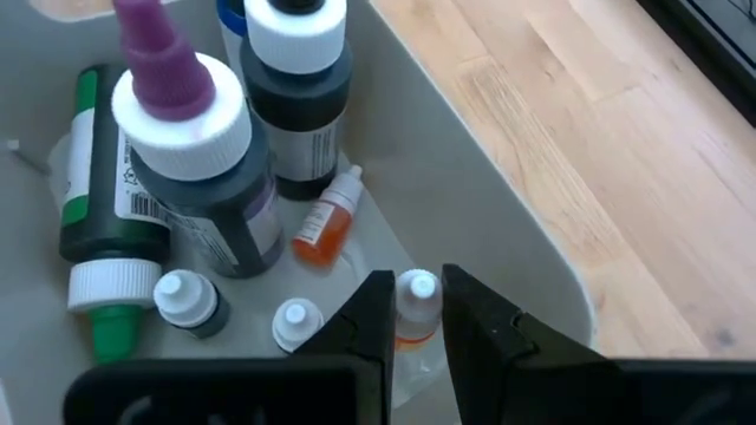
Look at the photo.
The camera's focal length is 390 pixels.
If a spotlight sweeping sideways lit the small white-capped bottle at pixel (x=190, y=301) first and then the orange bottle at pixel (x=319, y=241), which way was it moving, right or left?
Answer:
right
Suppose a fan blew on the small white-capped bottle at pixel (x=190, y=301) from the side that faces the centre of the picture. Which way would it get pushed, right or left?
Answer:
left
